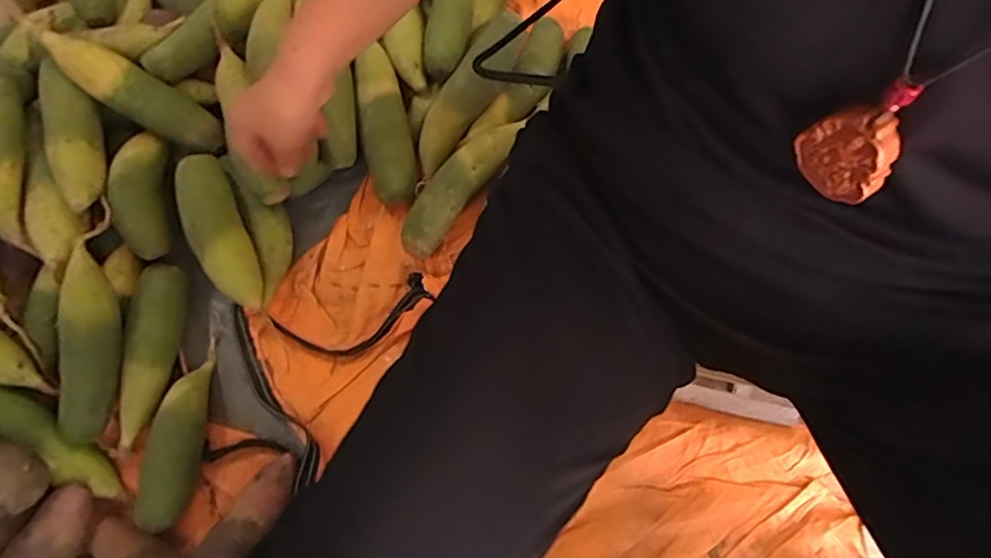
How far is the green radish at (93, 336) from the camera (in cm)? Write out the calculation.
Edges: (102, 199), (102, 432)
True size ≈ 25.5 cm
Size in pixels = 432 − 199 = 233 px
Focal length ≈ 600 px
Depth = focal length × true size ÷ size in pixels = 600 × 25.5 ÷ 233 = 65.7 cm
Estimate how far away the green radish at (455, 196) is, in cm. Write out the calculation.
Edges: (524, 119), (418, 258)
True size ≈ 21.5 cm
Size in pixels = √((524 − 418)² + (258 − 119)²) = 175 px
Depth = focal length × true size ÷ size in pixels = 600 × 21.5 ÷ 175 = 73.7 cm
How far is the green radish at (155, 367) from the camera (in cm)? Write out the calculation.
Edges: (156, 264), (129, 449)
True size ≈ 21.2 cm
Size in pixels = √((156 − 129)² + (449 − 264)²) = 187 px
Depth = focal length × true size ÷ size in pixels = 600 × 21.2 ÷ 187 = 68.0 cm
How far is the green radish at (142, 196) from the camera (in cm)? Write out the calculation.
Edges: (144, 131), (148, 261)
True size ≈ 15.3 cm
Size in pixels = √((148 − 144)² + (261 − 131)²) = 130 px
Depth = focal length × true size ÷ size in pixels = 600 × 15.3 ÷ 130 = 70.6 cm
